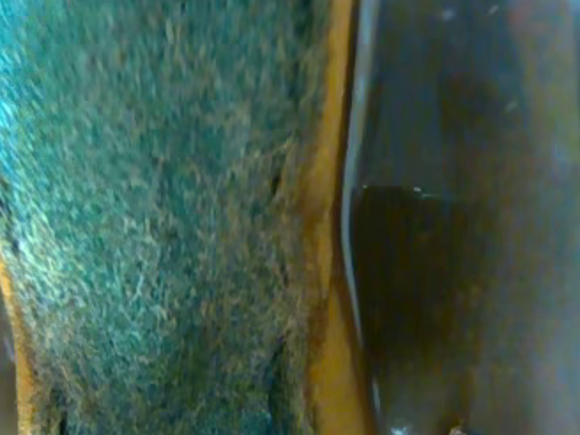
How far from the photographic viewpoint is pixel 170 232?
0.077 m

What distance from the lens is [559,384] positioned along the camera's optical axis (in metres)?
0.096

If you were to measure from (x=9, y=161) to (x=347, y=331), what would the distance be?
55mm

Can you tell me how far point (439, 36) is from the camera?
8.0 centimetres

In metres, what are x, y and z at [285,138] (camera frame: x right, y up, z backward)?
(-0.001, 0.010, -0.077)

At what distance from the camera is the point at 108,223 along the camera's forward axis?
0.249ft

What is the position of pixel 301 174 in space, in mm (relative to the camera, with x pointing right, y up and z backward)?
(1, 6, -80)

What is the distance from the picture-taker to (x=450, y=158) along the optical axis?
85mm

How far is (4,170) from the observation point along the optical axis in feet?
0.243

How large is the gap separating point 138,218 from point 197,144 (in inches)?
0.50

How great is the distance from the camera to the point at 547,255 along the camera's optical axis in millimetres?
89

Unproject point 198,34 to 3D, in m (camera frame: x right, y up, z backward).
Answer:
(-0.011, 0.022, -0.071)

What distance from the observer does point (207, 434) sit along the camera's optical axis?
0.279ft

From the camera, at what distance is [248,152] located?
3.01 inches

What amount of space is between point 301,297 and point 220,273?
0.013 metres

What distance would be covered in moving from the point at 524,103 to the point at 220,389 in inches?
2.30

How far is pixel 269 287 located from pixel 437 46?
0.039 m
